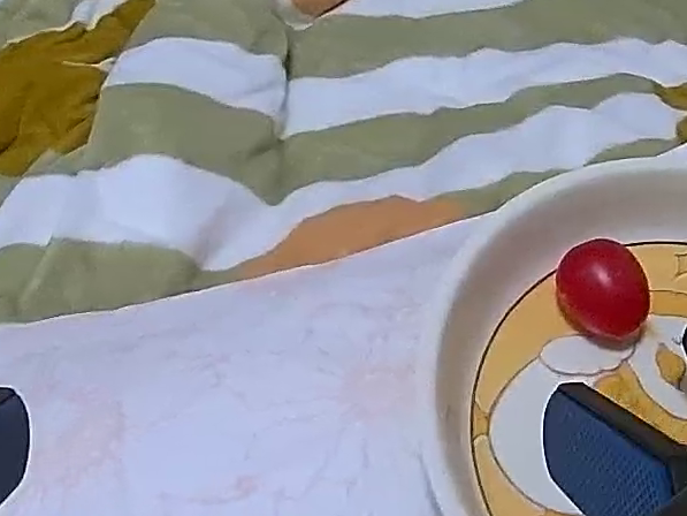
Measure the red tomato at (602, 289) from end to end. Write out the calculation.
Real span ≈ 3.4 cm
Opposite edges: (602, 238), (602, 340)
Span in pixels = 340 - 238 = 102 px
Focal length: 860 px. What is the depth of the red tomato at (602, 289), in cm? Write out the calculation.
Distance = focal length · real span / span in pixels = 860 · 3.4 / 102 = 28.7 cm
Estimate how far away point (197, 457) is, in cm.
26.2
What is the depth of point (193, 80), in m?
0.619
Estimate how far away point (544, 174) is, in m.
0.531
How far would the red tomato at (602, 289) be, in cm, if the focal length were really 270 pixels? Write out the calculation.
Distance = focal length · real span / span in pixels = 270 · 3.4 / 102 = 9.0 cm
